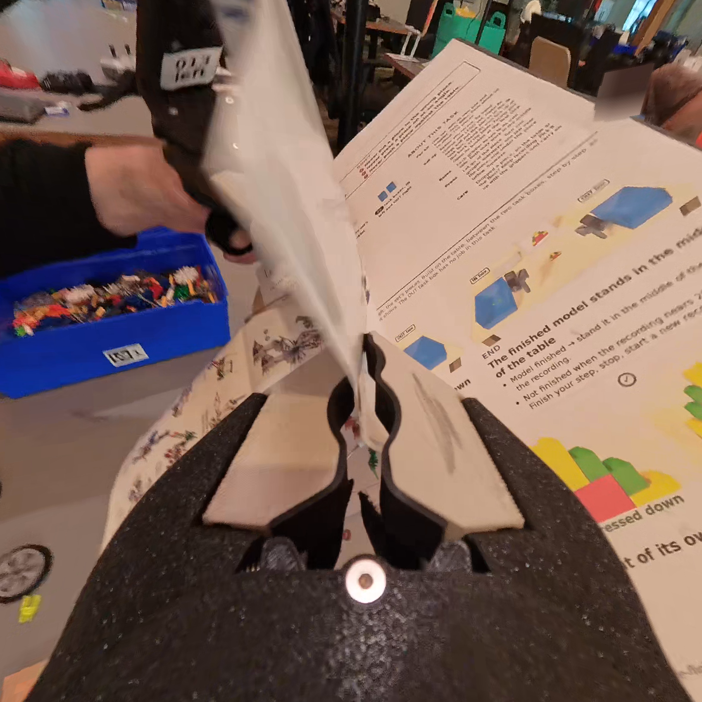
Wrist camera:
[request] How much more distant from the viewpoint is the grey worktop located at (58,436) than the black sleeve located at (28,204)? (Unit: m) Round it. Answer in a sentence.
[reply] Relative to the camera, the grey worktop located at (58,436) is deeper than the black sleeve located at (28,204) by 0.11m.
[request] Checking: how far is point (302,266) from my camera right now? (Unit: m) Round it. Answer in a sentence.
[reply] The camera is separated from point (302,266) by 0.09m.
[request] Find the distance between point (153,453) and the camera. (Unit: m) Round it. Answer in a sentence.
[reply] The distance from the camera to point (153,453) is 0.28m.
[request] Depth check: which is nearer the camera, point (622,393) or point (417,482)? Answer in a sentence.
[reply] Comparing how far point (622,393) and point (417,482) are from the camera, the nearer is point (417,482).
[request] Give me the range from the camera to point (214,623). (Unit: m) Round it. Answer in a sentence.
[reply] In this image, the depth of point (214,623) is roughly 0.05m.
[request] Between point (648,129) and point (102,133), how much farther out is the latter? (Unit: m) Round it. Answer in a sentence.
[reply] Relative to point (648,129), point (102,133) is further back by 0.47m.
